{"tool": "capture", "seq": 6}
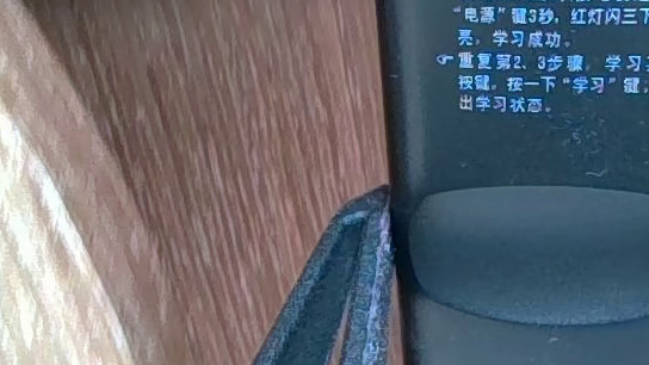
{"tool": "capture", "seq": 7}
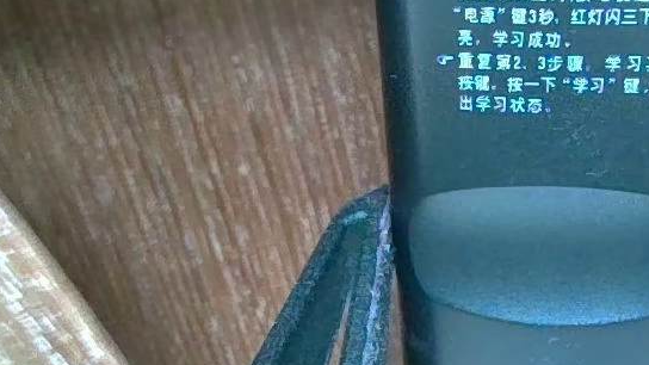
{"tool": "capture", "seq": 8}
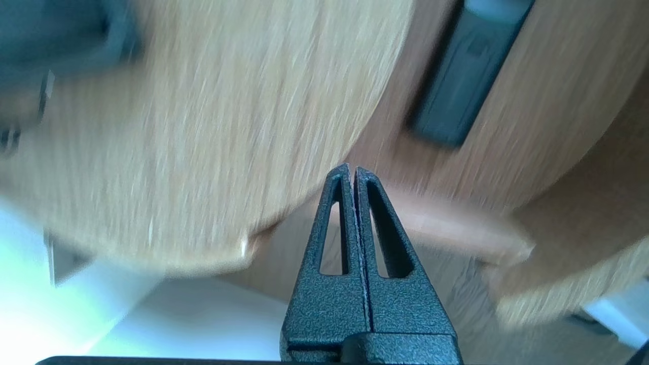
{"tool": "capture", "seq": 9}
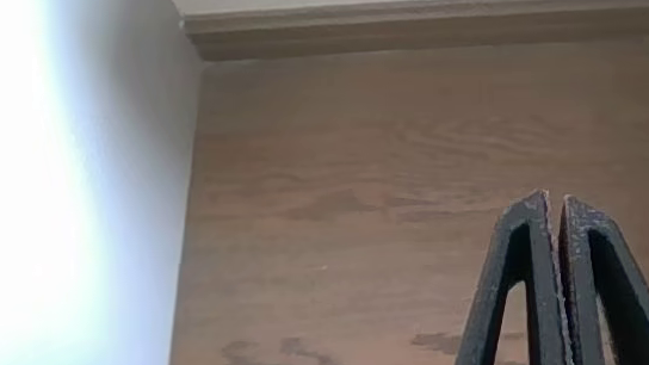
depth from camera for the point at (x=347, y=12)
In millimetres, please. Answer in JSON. {"estimate_mm": 1025}
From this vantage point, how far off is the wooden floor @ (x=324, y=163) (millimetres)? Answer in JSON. {"estimate_mm": 1022}
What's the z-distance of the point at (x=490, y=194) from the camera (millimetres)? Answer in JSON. {"estimate_mm": 949}
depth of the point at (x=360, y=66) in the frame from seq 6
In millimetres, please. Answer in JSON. {"estimate_mm": 200}
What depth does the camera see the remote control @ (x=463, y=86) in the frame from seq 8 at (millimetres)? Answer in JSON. {"estimate_mm": 242}
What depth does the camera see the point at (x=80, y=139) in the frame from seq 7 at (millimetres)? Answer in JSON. {"estimate_mm": 175}
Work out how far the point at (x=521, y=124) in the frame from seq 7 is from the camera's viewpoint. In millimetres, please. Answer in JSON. {"estimate_mm": 92}
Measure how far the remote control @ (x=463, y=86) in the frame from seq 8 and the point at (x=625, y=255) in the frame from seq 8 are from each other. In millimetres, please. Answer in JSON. {"estimate_mm": 143}
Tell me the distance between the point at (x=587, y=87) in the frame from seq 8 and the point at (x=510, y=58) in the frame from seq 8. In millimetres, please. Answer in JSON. {"estimate_mm": 60}
